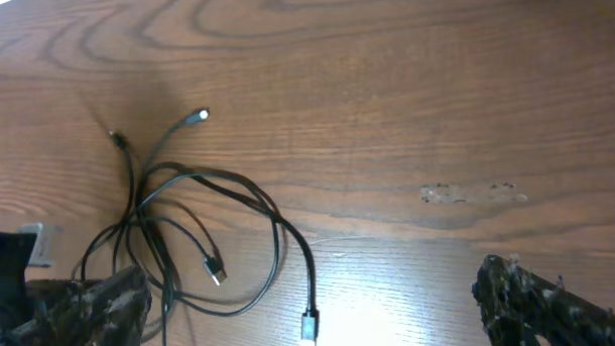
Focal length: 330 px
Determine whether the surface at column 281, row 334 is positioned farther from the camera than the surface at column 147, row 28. No
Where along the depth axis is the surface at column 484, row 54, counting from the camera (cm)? ~27.1 cm
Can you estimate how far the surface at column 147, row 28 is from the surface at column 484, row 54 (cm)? ~39.0 cm
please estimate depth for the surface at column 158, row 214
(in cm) ~41.6 cm
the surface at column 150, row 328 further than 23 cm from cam Yes
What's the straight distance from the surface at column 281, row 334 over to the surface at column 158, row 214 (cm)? ~21.3 cm
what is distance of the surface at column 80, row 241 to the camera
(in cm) ~47.8 cm
